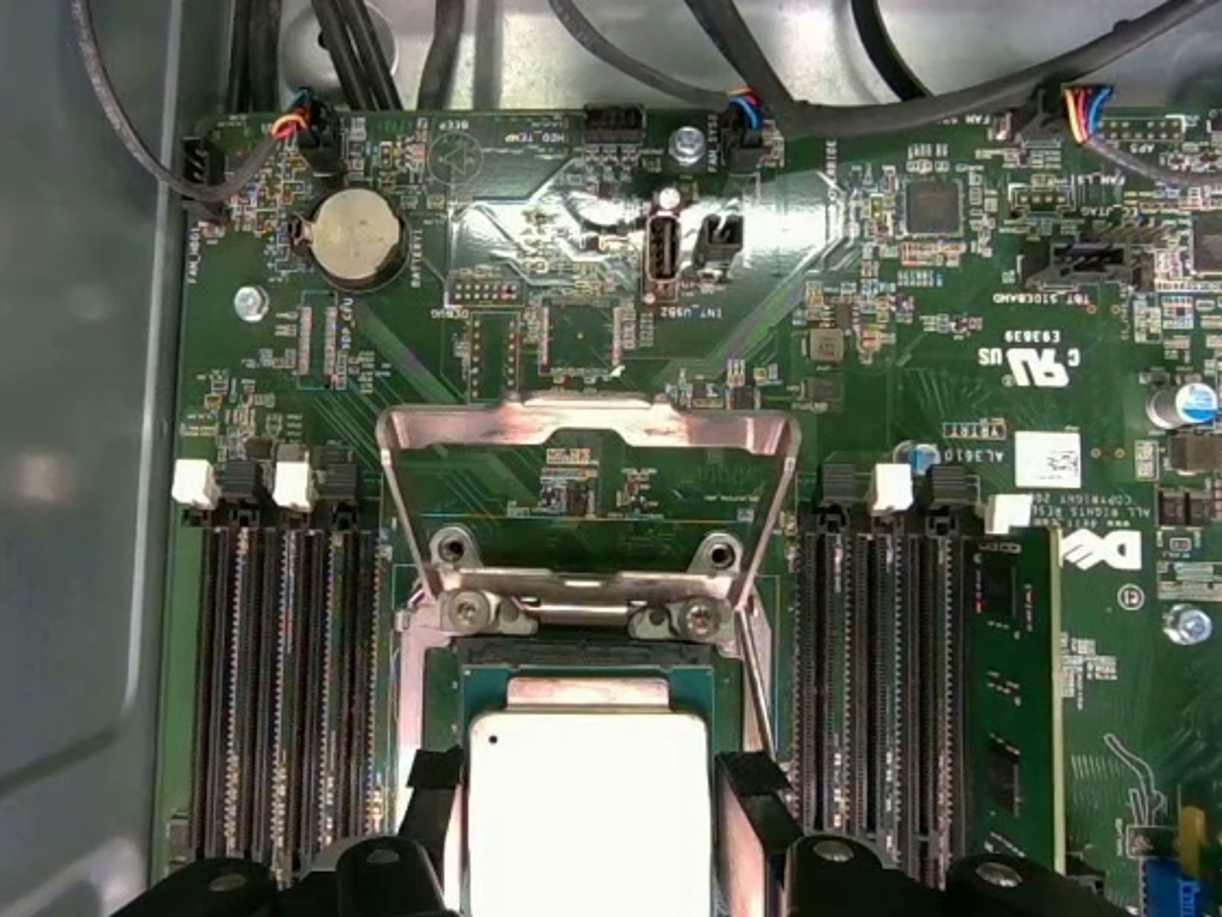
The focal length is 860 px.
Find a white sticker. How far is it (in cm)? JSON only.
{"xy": [1044, 456], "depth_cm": 17.5}
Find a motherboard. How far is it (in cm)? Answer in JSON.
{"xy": [878, 404], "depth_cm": 17.9}
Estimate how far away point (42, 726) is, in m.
0.149
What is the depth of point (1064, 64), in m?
0.169
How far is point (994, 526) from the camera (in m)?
0.156
